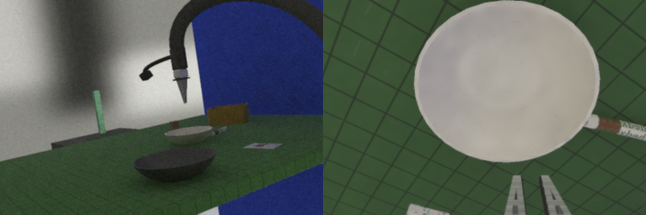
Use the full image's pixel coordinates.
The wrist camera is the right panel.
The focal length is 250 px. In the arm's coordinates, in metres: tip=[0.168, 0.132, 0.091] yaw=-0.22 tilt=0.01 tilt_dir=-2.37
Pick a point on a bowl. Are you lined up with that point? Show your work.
Bowl: at (507, 81)
Spot straight below the gripper: (515, 75)
Error right in the image ≈ -0.008 m
Error up in the image ≈ -0.005 m
Image right, in the arm's axes = (cos(yaw), sin(yaw)) = (cos(-0.22), sin(-0.22)) = (0.976, -0.218)
Image up, in the arm's axes = (-sin(yaw), cos(yaw)) = (0.218, 0.976)
Move = error right · image right + error up · image up = -0.008 · (0.976, -0.218) + (-0.005) · (0.218, 0.976) = (-0.009, -0.003) m
New position = tip + move = (0.168, 0.132) + (-0.009, -0.003) = (0.159, 0.129) m
Length of the move = √((-0.009)² + (-0.003)²) = 0.009 m
Lined up (within 0.02 m)? 0.009 < 0.02, so yes
